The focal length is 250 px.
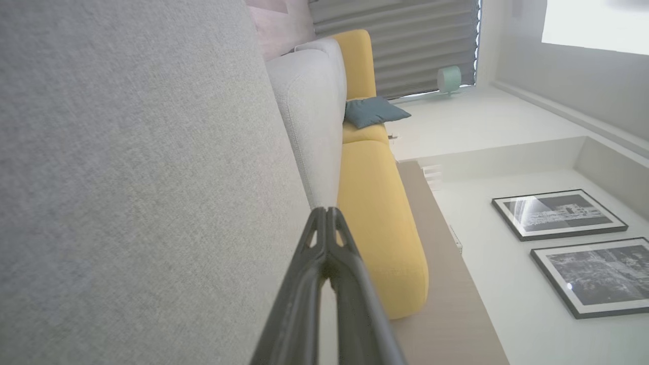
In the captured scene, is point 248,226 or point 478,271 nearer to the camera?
point 248,226

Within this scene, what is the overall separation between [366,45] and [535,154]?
1.86 meters

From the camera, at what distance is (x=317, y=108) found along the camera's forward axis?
0.79 m

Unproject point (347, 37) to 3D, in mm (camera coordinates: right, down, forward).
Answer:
(239, -1609, 2524)

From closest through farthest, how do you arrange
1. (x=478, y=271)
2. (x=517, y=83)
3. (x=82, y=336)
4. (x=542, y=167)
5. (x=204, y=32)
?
(x=82, y=336), (x=204, y=32), (x=478, y=271), (x=542, y=167), (x=517, y=83)

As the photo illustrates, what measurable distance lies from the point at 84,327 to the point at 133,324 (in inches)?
1.00

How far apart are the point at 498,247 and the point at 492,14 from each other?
315.0 cm

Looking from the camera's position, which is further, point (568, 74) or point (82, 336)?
point (568, 74)

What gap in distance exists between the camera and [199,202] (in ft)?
0.62

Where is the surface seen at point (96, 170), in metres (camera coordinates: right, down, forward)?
(-0.117, -0.012, 0.123)

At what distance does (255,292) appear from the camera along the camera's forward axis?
25.1 cm

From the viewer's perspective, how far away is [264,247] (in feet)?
0.92

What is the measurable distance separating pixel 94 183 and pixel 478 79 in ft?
14.01

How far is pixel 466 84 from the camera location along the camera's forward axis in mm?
3470

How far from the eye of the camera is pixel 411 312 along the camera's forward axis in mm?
919

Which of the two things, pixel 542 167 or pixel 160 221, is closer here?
pixel 160 221

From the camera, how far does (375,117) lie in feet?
6.21

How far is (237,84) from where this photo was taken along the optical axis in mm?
271

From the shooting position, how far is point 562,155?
187.0 cm

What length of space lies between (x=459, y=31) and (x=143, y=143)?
13.362ft

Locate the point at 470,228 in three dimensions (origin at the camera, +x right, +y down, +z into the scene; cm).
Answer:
(94.8, 22.7, 158.8)

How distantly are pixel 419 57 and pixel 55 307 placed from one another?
4010mm

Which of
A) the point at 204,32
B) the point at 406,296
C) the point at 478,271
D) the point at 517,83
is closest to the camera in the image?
the point at 204,32
